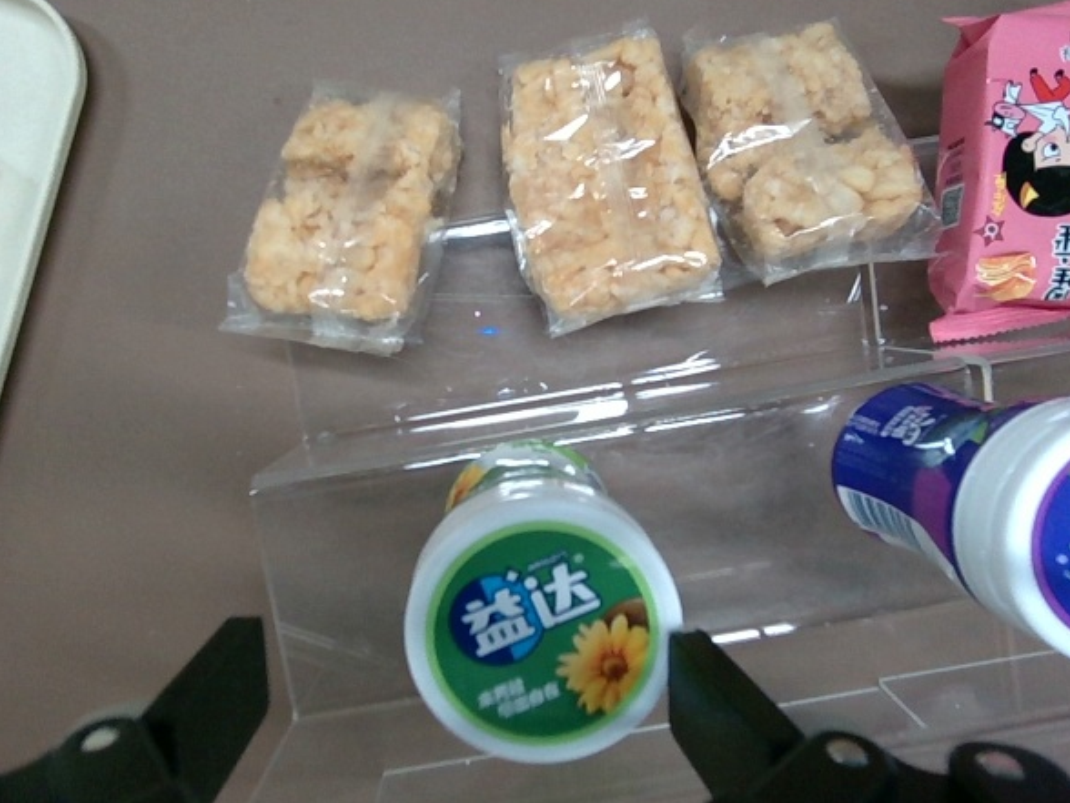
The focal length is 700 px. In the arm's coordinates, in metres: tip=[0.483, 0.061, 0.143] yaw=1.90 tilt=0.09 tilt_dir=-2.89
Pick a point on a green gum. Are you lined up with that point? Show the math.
Green gum: at (543, 621)
Going straight down, the gripper lands at: (477, 622)
Offset right in the image ≈ 0.014 m
Offset up in the image ≈ 0.007 m
Image right, in the arm's axes = (cos(yaw), sin(yaw)) = (cos(1.90), sin(1.90)) = (-0.323, 0.946)
Image up, in the arm's axes = (-sin(yaw), cos(yaw)) = (-0.946, -0.323)
Move = offset right × image right + offset up × image up = 0.014 × (-0.323, 0.946) + 0.007 × (-0.946, -0.323) = (-0.011, 0.011) m
Target = tip + move = (0.483, 0.061) + (-0.011, 0.011) = (0.472, 0.072) m
Distance to move = √((-0.011)² + 0.011²) = 0.016 m
Lined up (within 0.02 m)? 0.016 < 0.02, so yes
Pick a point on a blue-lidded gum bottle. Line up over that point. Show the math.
Blue-lidded gum bottle: at (994, 488)
Going straight down, the gripper lands at: (477, 622)
Offset right in the image ≈ 0.108 m
Offset up in the image ≈ 0.030 m
Image right, in the arm's axes = (cos(yaw), sin(yaw)) = (cos(1.90), sin(1.90)) = (-0.323, 0.946)
Image up, in the arm's axes = (-sin(yaw), cos(yaw)) = (-0.946, -0.323)
Move = offset right × image right + offset up × image up = 0.108 × (-0.323, 0.946) + 0.030 × (-0.946, -0.323) = (-0.063, 0.092) m
Target = tip + move = (0.483, 0.061) + (-0.063, 0.092) = (0.420, 0.153) m
Distance to move = √((-0.063)² + 0.092²) = 0.112 m
Lined up before moving (within 0.02 m)? 0.112 ≥ 0.02, so no
